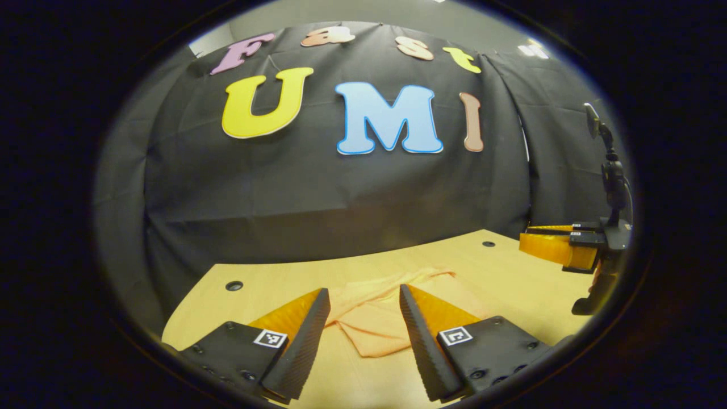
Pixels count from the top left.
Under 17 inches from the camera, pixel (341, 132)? No
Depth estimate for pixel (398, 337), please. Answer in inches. 9.5 inches
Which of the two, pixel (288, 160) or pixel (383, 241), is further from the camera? Pixel (383, 241)
